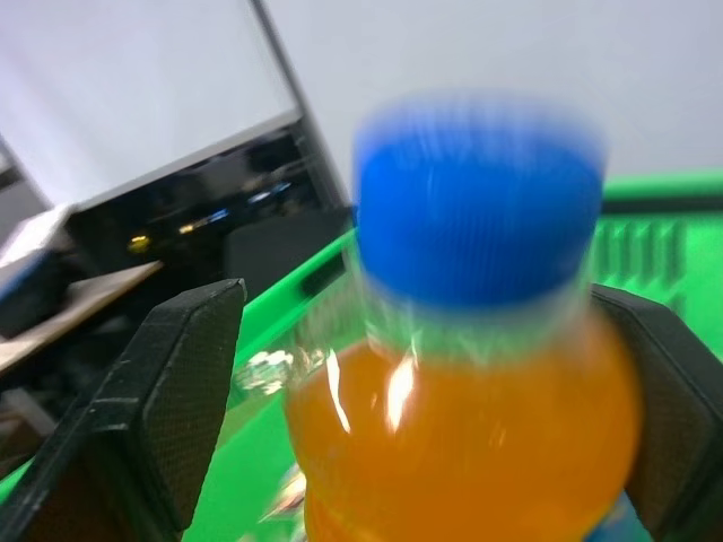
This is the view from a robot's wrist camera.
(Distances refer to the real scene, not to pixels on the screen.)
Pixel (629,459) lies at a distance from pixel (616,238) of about 9 inches.
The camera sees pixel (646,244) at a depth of 10 inches.
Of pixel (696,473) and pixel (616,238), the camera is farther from pixel (616,238).
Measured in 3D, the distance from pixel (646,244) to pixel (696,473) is 9 inches.
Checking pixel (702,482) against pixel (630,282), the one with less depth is pixel (702,482).
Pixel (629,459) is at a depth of 3 inches.
